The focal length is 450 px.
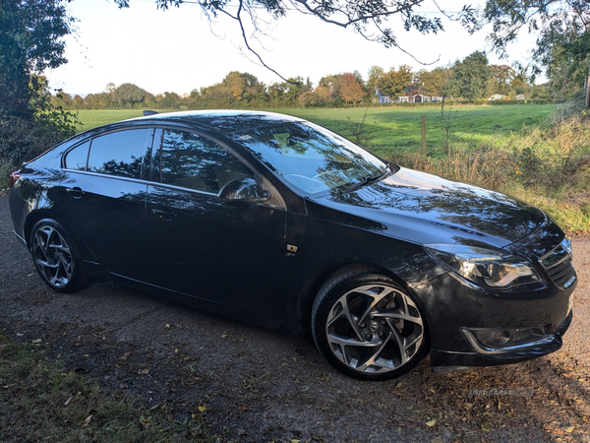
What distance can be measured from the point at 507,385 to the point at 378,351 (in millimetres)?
833

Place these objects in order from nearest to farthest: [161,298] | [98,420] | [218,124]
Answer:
1. [98,420]
2. [218,124]
3. [161,298]

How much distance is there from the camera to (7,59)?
39.6ft

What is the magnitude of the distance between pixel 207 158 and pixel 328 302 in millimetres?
1455

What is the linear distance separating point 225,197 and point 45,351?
1835mm

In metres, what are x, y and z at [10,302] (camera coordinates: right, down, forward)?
(-2.74, 0.78, 4.32)

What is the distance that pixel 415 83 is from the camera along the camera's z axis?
37031mm

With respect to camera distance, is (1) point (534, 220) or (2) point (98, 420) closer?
(2) point (98, 420)

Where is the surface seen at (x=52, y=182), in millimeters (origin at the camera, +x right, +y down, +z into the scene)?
(-2329, -373, 4309)

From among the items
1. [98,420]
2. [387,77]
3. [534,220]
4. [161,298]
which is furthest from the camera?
[387,77]

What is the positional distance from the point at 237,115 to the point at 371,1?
4824mm

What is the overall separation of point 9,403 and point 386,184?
9.63ft

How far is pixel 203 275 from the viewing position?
135 inches

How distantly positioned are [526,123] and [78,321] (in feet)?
95.1

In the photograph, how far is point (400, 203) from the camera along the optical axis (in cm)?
305

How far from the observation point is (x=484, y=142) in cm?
1042

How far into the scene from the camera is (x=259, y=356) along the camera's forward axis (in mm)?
3254

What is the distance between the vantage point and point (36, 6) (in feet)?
39.4

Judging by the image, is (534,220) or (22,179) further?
(22,179)

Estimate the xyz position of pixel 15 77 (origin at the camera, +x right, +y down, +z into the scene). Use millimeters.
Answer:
(-7652, -3940, 12266)

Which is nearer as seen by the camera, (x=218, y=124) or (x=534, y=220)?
(x=534, y=220)

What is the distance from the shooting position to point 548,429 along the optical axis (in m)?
2.41

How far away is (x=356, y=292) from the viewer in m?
2.80
